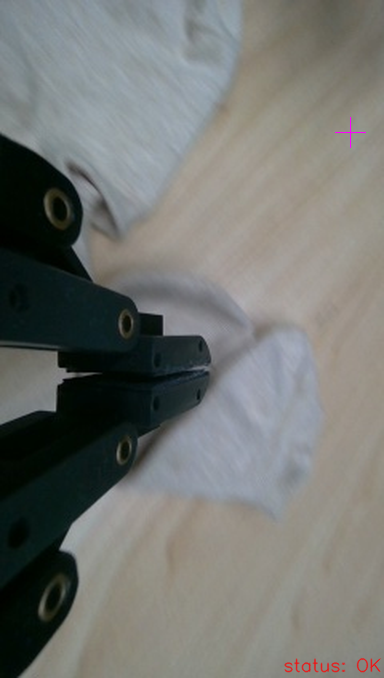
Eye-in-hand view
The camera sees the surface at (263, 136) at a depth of 6.1 inches.
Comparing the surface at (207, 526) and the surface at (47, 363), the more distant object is the surface at (207, 526).
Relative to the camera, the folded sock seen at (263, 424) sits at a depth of 6.0 inches.
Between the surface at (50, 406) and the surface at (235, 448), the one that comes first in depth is the surface at (50, 406).
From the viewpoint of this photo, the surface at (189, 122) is 5.4 inches away.
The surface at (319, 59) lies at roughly 6.6 inches from the camera.
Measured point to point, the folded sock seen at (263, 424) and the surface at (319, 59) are 7.0 inches apart.
